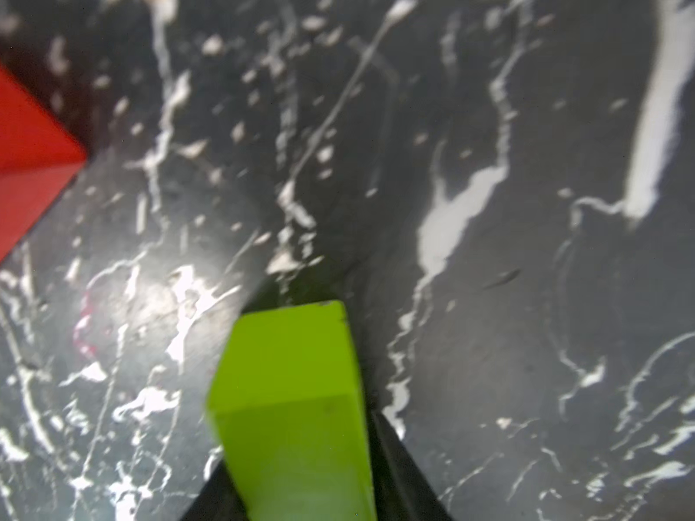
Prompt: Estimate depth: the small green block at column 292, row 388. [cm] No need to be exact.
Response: 6 cm

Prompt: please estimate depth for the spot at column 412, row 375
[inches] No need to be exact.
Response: 4 in

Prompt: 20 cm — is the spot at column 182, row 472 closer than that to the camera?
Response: yes

